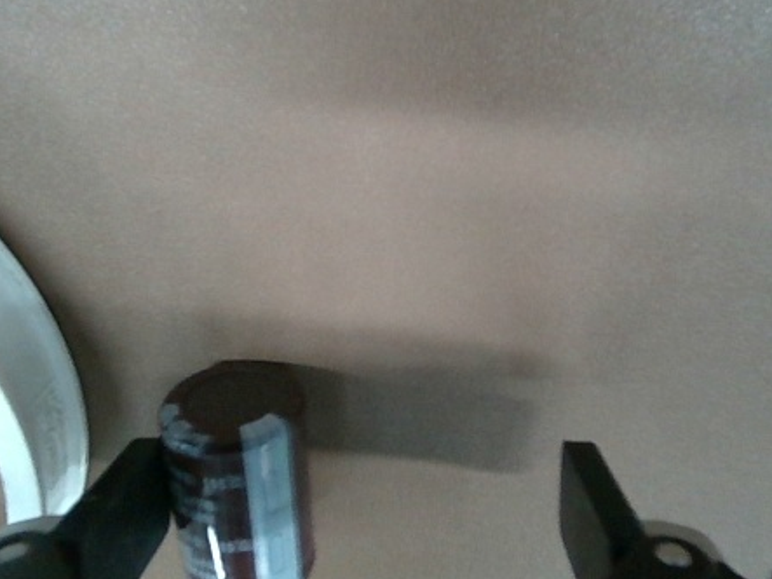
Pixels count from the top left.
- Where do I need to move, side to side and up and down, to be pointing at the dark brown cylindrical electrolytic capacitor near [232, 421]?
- 2.4cm left, 2.5cm up.
